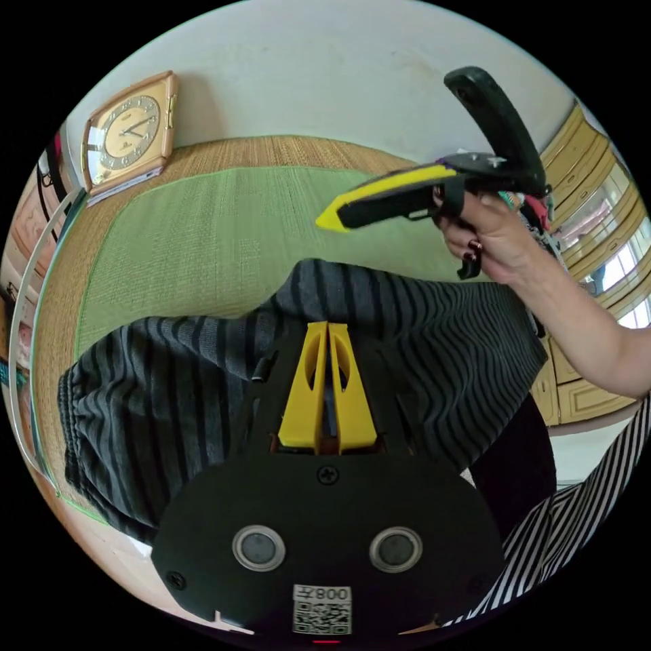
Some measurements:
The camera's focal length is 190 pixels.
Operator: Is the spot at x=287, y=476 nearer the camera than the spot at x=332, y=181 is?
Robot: yep
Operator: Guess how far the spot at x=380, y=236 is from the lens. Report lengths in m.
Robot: Its depth is about 0.367 metres.
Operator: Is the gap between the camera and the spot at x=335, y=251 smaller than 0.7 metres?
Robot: yep
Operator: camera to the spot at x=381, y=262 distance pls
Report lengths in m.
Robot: Its depth is about 0.342 metres.
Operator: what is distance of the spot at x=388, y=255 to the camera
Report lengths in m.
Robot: Somewhere near 0.354 metres.
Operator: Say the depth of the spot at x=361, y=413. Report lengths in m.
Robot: The camera is 0.071 metres from the spot at x=361, y=413.
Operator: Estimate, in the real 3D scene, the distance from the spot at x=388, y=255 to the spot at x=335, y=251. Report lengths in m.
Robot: Estimated: 0.113 metres.
